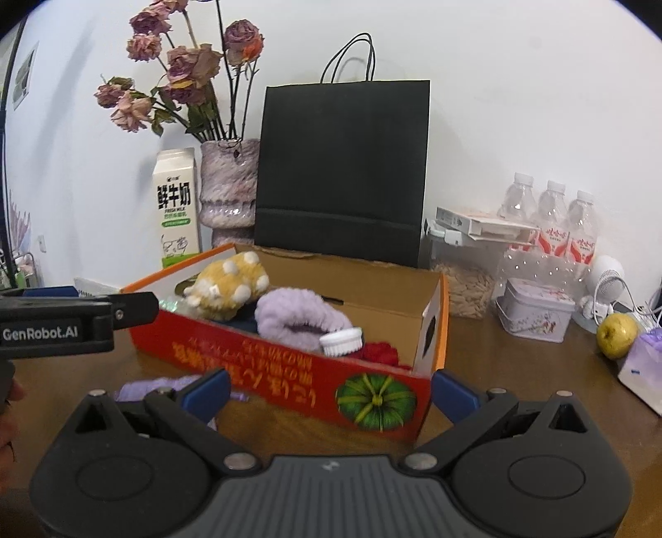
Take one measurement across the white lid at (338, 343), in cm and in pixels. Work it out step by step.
Real span ~ 4.0 cm
Endpoints: (322, 348), (363, 338)
Span in pixels = sqrt((363 - 322)**2 + (348 - 338)**2) = 42 px
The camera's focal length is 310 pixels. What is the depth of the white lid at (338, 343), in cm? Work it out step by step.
Depth = focal length * real span / span in pixels = 310 * 4.0 / 42 = 29.5 cm
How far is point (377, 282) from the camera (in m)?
0.416
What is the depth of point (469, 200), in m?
0.459
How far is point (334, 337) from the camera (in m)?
0.287
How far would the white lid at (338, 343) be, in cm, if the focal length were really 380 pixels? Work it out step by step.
Depth = focal length * real span / span in pixels = 380 * 4.0 / 42 = 36.2 cm
